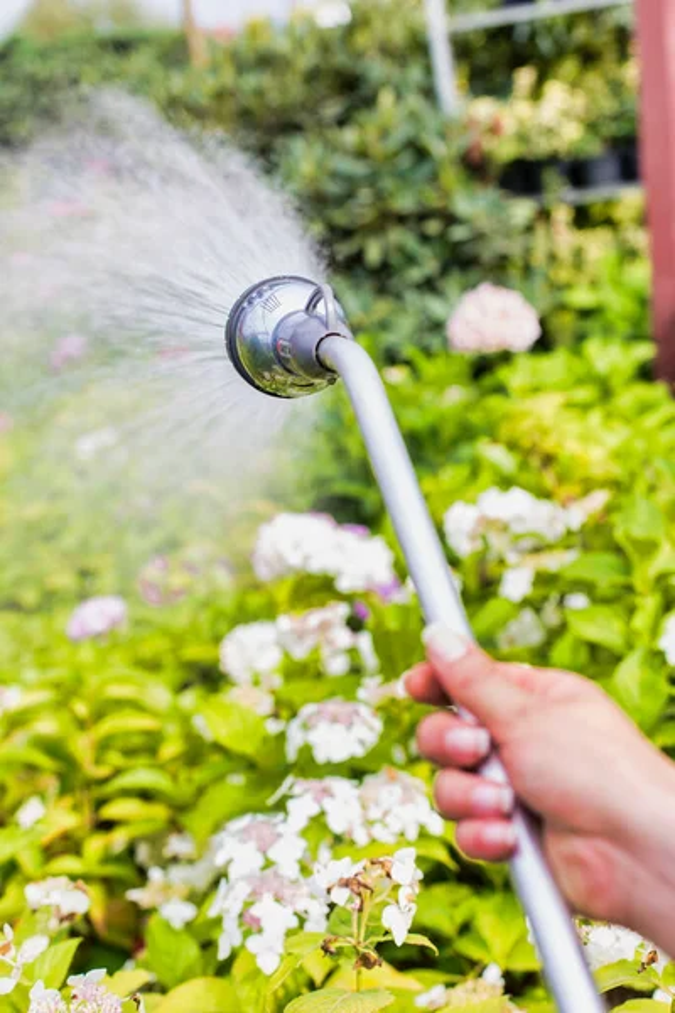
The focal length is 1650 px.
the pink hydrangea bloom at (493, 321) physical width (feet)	0.4
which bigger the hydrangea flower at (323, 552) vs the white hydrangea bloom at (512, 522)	white hydrangea bloom
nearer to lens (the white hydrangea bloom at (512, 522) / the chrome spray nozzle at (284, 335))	chrome spray nozzle
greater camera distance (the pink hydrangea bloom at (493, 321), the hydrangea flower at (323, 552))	pink hydrangea bloom
